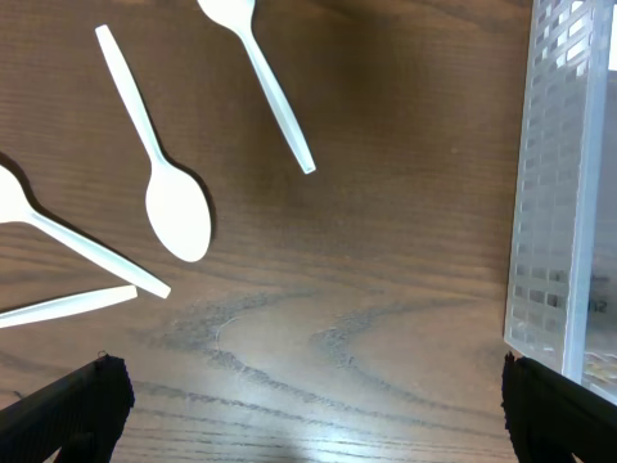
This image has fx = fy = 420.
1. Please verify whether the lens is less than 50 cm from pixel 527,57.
Yes
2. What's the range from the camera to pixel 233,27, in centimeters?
Roughly 27.9 cm
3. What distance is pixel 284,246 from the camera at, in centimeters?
Roughly 27.9 cm
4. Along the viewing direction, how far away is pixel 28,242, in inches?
Roughly 10.9 in
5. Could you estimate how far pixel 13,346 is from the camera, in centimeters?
Roughly 27.6 cm
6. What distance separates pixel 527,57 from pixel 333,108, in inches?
Roughly 5.5 in
